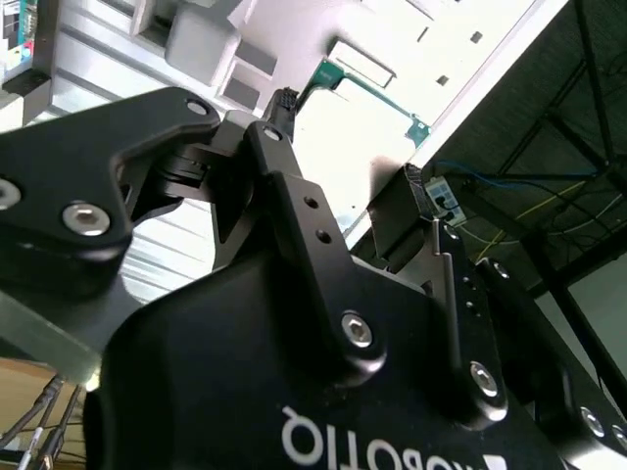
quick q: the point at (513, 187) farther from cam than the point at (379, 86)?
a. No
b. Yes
b
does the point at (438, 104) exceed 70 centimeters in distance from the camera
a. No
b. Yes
a
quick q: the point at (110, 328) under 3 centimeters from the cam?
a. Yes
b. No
b
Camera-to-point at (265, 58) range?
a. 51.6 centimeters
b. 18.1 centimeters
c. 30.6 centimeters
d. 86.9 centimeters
c
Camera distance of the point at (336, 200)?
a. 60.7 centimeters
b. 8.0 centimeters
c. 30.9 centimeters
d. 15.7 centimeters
d
